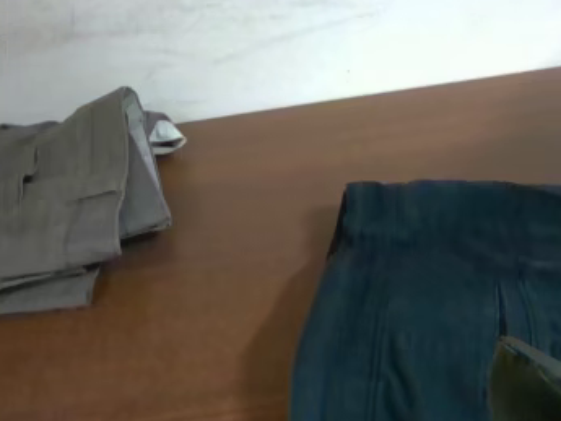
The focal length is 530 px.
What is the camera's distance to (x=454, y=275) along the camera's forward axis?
33.2 cm

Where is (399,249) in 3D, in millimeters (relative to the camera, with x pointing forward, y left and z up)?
(360, -77, -25)

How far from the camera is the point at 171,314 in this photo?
0.352 m

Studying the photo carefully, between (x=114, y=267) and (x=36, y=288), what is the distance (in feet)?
0.191

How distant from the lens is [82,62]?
566mm

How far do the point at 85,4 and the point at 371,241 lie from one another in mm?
397

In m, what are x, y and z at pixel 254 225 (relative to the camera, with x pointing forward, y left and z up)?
(0.430, 0.022, -0.011)

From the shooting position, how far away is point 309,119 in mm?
585

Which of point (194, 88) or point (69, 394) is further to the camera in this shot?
point (194, 88)

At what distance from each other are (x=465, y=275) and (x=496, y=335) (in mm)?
40

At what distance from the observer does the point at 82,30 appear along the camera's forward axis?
21.55 inches

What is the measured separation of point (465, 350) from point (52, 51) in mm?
504

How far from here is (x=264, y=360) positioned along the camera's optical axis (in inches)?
12.39

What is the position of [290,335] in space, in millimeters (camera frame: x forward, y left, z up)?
(329, -5, -76)

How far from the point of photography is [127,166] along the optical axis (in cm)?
42.9

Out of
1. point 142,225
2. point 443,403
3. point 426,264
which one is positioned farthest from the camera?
point 142,225

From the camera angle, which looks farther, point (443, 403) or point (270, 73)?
point (270, 73)

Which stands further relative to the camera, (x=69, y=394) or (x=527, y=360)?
(x=69, y=394)

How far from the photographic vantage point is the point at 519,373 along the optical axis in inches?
3.55

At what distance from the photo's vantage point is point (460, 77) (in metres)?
0.634

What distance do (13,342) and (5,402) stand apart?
49 millimetres

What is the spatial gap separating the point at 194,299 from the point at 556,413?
0.984 feet

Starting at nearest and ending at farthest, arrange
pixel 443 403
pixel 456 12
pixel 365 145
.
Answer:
pixel 443 403 → pixel 365 145 → pixel 456 12
